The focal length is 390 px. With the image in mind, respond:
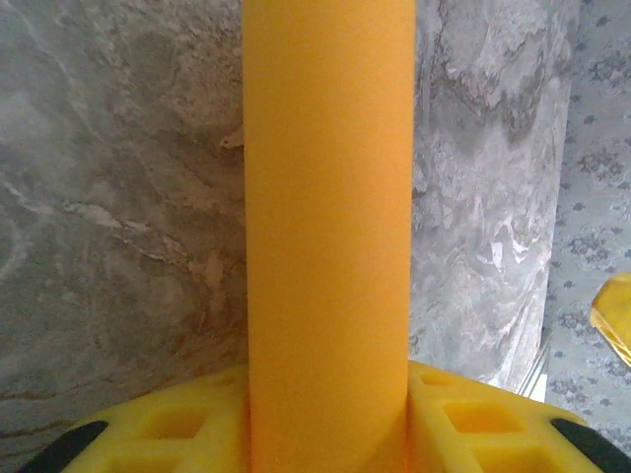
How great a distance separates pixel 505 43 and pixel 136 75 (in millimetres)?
249

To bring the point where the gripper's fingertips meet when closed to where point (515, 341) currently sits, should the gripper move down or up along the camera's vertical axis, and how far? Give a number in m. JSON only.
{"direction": "down", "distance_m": 0.073}

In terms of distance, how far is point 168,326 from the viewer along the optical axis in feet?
0.310

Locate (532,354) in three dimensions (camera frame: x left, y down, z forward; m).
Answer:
(-0.270, 0.149, 0.487)

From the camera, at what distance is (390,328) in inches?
2.54

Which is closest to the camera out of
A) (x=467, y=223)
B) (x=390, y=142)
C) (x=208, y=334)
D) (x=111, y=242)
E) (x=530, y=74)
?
(x=390, y=142)

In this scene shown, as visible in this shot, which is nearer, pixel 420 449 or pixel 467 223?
pixel 420 449

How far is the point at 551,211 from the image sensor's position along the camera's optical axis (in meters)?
0.446

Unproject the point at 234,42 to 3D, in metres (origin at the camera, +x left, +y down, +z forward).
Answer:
(0.022, -0.049, 0.097)

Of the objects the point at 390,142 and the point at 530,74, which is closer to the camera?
the point at 390,142

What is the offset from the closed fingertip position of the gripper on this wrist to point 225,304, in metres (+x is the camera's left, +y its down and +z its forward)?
(0.028, -0.016, 0.014)

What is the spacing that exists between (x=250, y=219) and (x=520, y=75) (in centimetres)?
29.3

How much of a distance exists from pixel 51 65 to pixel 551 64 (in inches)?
15.88

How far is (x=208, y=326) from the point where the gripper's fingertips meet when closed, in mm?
35

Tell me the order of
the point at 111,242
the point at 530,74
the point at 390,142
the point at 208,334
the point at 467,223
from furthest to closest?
the point at 530,74
the point at 467,223
the point at 208,334
the point at 111,242
the point at 390,142

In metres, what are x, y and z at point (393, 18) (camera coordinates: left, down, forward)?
(-0.011, -0.034, 0.059)

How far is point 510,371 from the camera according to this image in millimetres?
400

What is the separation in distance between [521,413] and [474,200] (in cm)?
19.9

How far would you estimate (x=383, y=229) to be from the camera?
0.202 feet

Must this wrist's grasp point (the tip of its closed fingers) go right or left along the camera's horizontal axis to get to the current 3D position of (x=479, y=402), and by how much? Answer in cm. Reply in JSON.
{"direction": "right", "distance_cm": 2.8}

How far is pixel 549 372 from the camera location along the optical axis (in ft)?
1.978

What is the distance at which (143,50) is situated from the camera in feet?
0.266

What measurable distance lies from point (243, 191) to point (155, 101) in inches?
1.24

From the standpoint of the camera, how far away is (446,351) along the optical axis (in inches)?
9.69

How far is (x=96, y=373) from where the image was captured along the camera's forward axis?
0.083 metres

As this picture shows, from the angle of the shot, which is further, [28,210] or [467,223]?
[467,223]

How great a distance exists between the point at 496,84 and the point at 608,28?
1.122 ft
